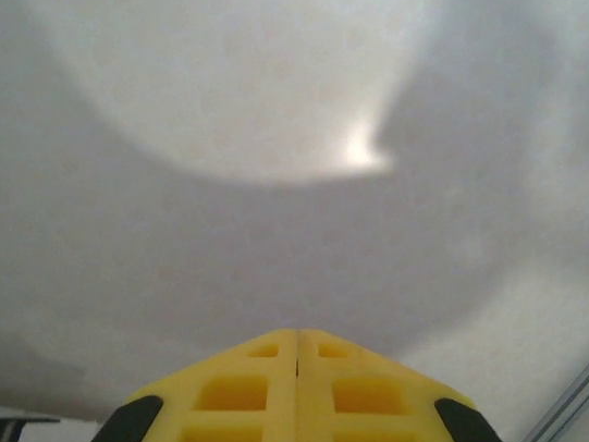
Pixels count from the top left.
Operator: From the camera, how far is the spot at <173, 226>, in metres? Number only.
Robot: 0.575
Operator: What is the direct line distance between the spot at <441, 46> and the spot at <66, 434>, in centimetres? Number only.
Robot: 71.2
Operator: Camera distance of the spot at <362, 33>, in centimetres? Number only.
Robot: 50.4
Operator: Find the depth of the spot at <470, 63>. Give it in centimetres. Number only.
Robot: 54.1
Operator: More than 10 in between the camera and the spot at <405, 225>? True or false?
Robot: True.
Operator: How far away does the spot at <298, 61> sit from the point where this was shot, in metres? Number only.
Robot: 0.508
